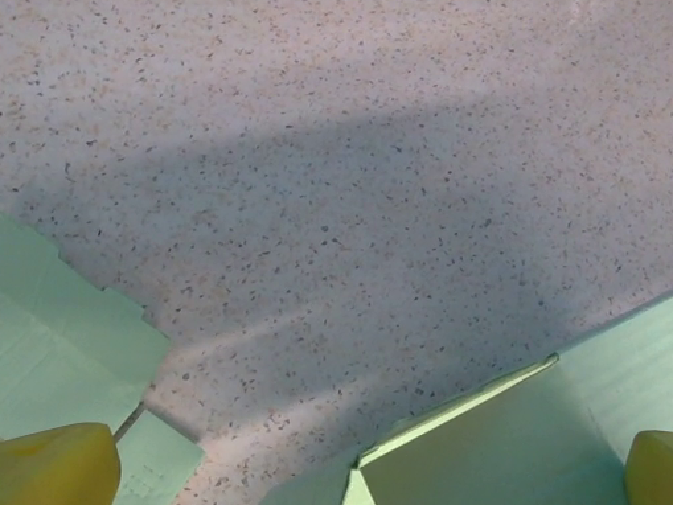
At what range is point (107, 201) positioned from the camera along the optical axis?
0.27 meters

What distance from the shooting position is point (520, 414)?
97 mm

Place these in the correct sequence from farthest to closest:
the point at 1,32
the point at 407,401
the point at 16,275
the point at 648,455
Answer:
the point at 1,32 → the point at 407,401 → the point at 16,275 → the point at 648,455

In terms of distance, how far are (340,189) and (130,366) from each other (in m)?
0.15

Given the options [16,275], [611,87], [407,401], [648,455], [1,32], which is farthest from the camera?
[611,87]

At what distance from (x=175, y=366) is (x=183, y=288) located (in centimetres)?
4.0

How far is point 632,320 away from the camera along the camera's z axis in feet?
0.37

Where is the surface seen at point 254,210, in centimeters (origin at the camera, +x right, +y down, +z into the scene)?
(-4.6, -2.3, 29.3)

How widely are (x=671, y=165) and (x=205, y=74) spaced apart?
357 millimetres

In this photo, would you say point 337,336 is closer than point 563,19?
Yes

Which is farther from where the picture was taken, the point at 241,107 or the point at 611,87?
the point at 611,87

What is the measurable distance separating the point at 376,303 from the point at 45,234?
0.570 ft

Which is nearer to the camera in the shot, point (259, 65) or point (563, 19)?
point (259, 65)

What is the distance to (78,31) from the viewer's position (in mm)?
307

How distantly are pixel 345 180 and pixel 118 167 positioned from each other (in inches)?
5.00

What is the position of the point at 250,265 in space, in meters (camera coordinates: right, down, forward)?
(-0.046, 0.007, 0.281)

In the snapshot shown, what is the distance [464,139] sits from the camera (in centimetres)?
35.1

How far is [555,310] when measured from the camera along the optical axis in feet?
1.05

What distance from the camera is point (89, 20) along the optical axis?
12.25 inches

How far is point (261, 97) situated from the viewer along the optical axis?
32.2 cm

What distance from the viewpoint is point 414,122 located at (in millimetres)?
345

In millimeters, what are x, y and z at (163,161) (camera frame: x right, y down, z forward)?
(-95, -50, 290)

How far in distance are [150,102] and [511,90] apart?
252mm
